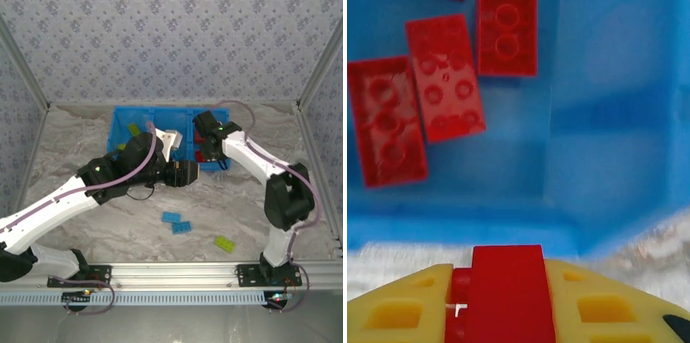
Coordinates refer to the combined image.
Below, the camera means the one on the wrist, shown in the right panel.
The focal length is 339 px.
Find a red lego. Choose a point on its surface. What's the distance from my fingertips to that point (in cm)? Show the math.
Where the fingertips would meet: pixel (498, 280), depth ≈ 9.3 cm
Red lego: pixel (507, 290), depth ≈ 7.0 cm
Forward = object depth - fingertip depth = 7.0 - 9.3 = -2.3 cm
Right of the fingertips ≈ 0.2 cm
Down from the fingertips ≈ -0.7 cm
Straight-line distance = sqrt(forward^2 + right^2 + down^2) = sqrt((-2.3)^2 + 0.2^2 + (-0.7)^2) = 2.4 cm
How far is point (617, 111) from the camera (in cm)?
13.1
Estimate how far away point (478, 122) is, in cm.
18.1
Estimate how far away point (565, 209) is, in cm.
17.5
